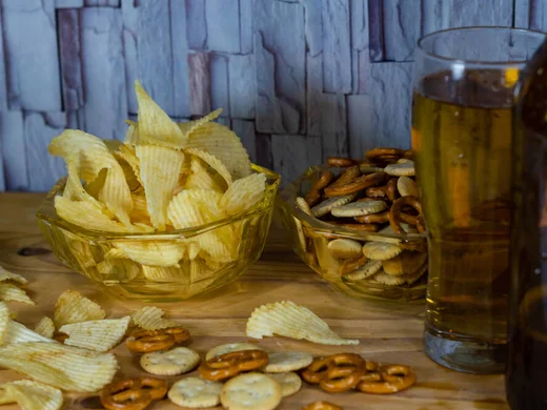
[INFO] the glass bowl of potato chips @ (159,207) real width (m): 0.131
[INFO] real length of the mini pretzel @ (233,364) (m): 0.035
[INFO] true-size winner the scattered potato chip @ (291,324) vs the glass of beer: glass of beer
